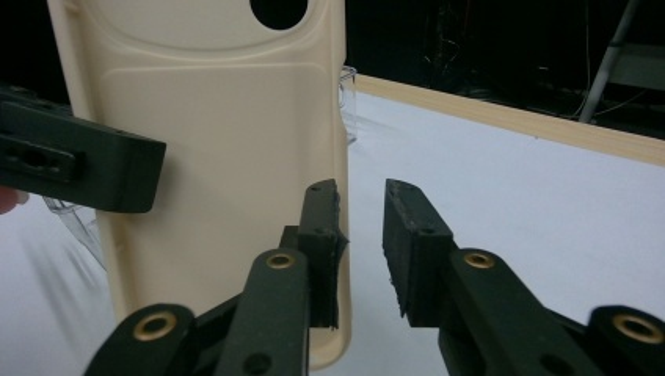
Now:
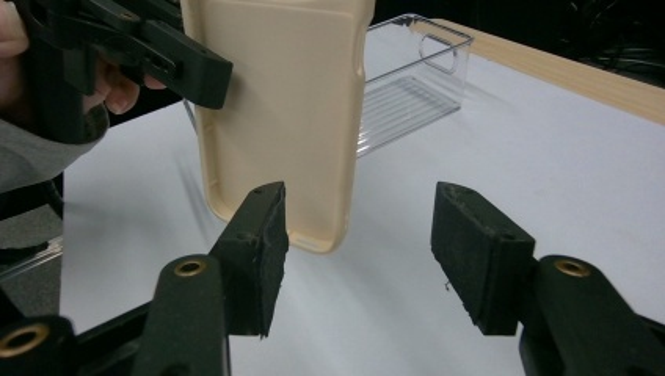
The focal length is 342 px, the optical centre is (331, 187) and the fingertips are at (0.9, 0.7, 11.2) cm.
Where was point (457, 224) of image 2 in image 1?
[395, 220]
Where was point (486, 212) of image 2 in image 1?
[418, 207]
